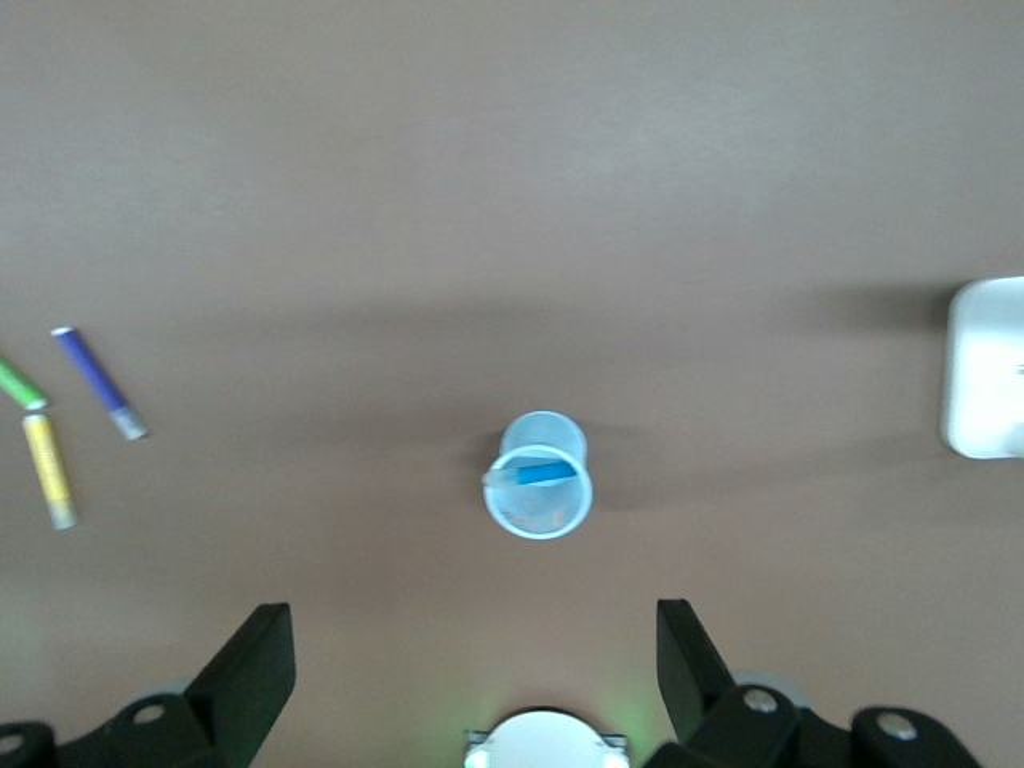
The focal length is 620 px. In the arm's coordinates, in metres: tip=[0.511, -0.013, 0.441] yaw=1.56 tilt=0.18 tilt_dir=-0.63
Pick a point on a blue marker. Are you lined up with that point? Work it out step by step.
Blue marker: pixel (544, 474)
Going straight down, the gripper lands at: (547, 328)
Error right in the image ≈ 0.000 m
Error up in the image ≈ -0.123 m
Image right, in the arm's axes = (cos(yaw), sin(yaw)) = (cos(1.56), sin(1.56)) = (0.011, 1.000)
Image up, in the arm's axes = (-sin(yaw), cos(yaw)) = (-1.000, 0.011)
Move = error right × image right + error up × image up = 0.000 × (0.011, 1.000) + (-0.123) × (-1.000, 0.011) = (0.123, -0.001) m
Goal = tip + move = (0.511, -0.013) + (0.123, -0.001) = (0.634, -0.014) m
Length of the move = √(0.123² + (-0.001)²) = 0.123 m
Lined up (within 0.02 m)? 0.123 ≥ 0.02, so no
